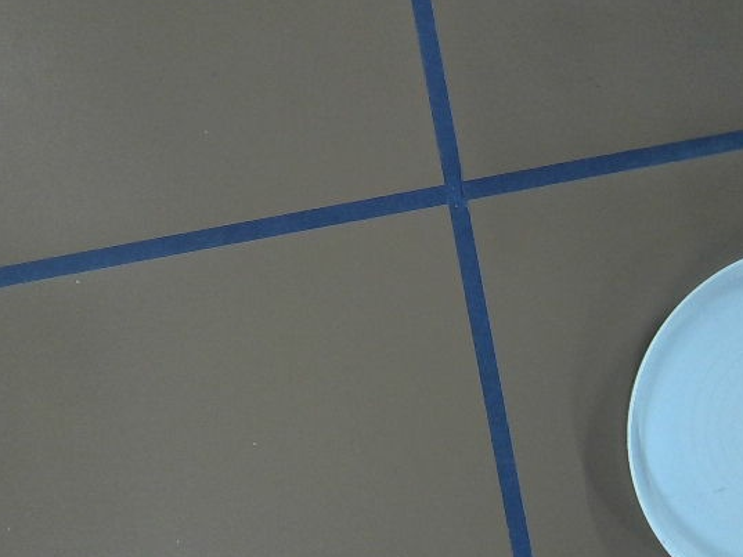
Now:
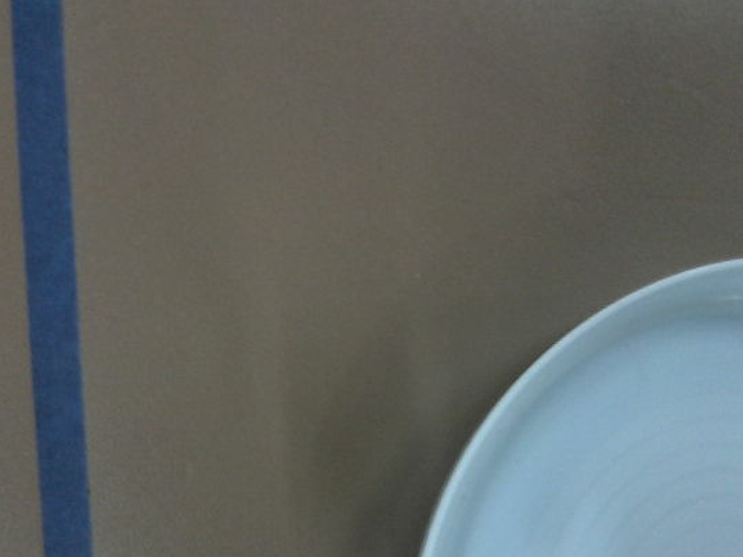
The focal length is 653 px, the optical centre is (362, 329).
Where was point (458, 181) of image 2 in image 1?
[646, 261]
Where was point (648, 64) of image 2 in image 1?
[735, 186]
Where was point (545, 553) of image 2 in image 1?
[720, 431]
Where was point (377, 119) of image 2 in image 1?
[603, 240]
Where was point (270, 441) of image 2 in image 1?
[576, 394]
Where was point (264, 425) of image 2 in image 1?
[572, 387]
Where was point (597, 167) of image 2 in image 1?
[716, 241]
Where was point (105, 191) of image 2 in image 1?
[491, 294]
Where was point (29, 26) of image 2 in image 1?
[453, 233]
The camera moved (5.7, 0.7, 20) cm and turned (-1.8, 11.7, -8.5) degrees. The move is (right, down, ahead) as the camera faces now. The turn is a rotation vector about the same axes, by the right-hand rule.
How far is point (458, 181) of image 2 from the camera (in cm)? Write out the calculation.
In image 1: (646, 261)
Lens distortion: small
Without the rotation = (646, 261) rotated by (1.8, -11.7, 8.5) degrees = (507, 276)
Parallax in y = 276 - 181 = 95 px
Pixels from centre = 276 - 329 = -53 px
Depth = (focal length * move down - pixels from centre * move ahead) / parallax = (653 * 0.7 - (-53) * 20) / 95 = (457.1 - (-1060)) / 95 = 1517.1 / 95 = 16.0 cm
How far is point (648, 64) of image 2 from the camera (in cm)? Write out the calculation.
In image 1: (735, 186)
Lens distortion: small
Without the rotation = (735, 186) rotated by (1.8, -11.7, 8.5) degrees = (593, 221)
Parallax in y = 221 - 64 = 157 px
Pixels from centre = 221 - 329 = -108 px
Depth = (focal length * move down - pixels from centre * move ahead) / parallax = (653 * 0.7 - (-108) * 20) / 157 = (457.1 - (-2160)) / 157 = 2617.1 / 157 = 16.7 cm
